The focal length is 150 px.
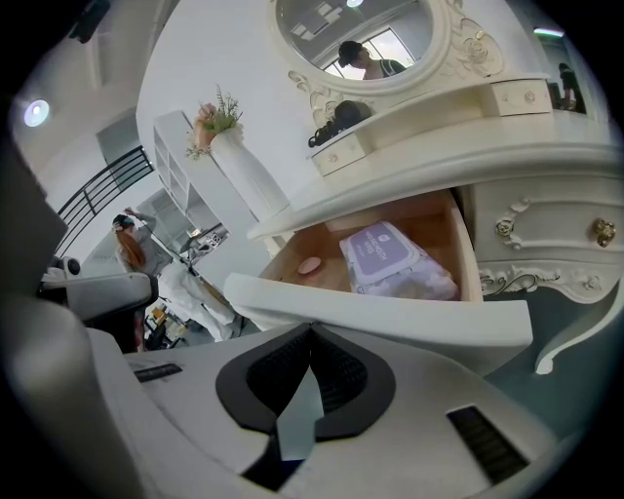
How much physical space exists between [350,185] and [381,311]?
0.152m

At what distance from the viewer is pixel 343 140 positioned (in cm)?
36.1

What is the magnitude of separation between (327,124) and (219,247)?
0.984 meters

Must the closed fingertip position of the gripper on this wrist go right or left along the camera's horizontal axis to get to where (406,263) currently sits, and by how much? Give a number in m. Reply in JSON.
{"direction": "right", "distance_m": 0.093}

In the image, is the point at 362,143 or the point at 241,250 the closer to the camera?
the point at 362,143

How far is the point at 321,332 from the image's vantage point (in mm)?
93

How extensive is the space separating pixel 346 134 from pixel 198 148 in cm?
38.0

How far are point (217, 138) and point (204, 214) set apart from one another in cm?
153.0

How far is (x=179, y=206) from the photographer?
132.6cm

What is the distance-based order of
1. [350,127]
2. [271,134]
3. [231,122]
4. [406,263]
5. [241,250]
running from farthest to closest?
[241,250]
[271,134]
[350,127]
[231,122]
[406,263]

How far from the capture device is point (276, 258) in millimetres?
305

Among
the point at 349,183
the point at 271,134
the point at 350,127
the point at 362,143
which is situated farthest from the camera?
the point at 271,134

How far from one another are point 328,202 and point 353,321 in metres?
0.149

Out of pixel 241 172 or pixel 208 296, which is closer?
pixel 241 172

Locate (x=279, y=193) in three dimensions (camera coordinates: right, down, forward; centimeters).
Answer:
(-8.0, -13.5, 34.1)

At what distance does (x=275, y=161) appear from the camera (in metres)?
0.652

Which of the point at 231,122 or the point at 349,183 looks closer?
the point at 349,183

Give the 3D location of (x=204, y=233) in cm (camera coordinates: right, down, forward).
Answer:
(-90.8, -12.9, 107.5)

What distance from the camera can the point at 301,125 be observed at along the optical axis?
0.474 meters

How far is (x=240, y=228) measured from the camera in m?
1.059

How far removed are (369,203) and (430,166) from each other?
0.257 feet

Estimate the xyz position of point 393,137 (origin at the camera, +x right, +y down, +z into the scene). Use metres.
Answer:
(0.252, -0.344, 0.358)

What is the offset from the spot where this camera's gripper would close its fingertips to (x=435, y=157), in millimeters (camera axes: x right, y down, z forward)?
(130, -144, 0)

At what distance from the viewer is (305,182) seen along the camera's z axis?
0.645 metres

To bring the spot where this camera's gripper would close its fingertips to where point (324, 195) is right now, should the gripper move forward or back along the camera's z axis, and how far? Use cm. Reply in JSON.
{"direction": "forward", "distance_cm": 11.3}

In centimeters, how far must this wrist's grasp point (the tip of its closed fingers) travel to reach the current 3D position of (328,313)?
1.9

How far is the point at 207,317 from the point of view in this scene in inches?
48.00
